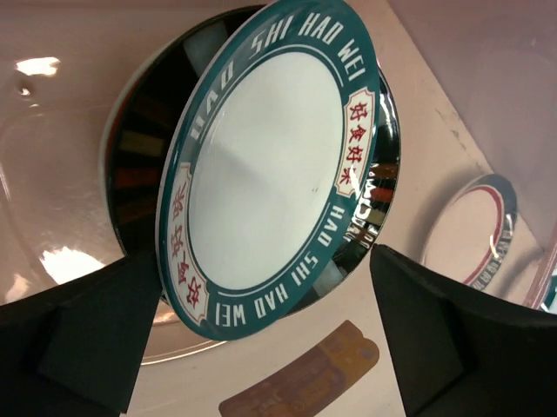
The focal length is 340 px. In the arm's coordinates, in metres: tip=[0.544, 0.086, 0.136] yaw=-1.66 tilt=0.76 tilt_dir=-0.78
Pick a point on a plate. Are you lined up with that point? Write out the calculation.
Plate: pixel (468, 241)
Going straight down, the gripper lands at: (184, 188)
Error right in the image ≈ 0.374 m
Error up in the image ≈ -0.124 m
Image right, in the arm's axes = (cos(yaw), sin(yaw)) = (cos(-1.66), sin(-1.66)) = (-0.089, -0.996)
Image up, in the arm's axes = (-sin(yaw), cos(yaw)) = (0.996, -0.089)
Move = error right × image right + error up × image up = 0.374 × (-0.089, -0.996) + (-0.124) × (0.996, -0.089) = (-0.157, -0.361) m
Goal = tip + move = (0.544, 0.086) + (-0.157, -0.361) = (0.387, -0.275) m
Length of the move = √((-0.157)² + (-0.361)²) = 0.394 m
Lined up (within 0.02 m)? 0.394 ≥ 0.02, so no
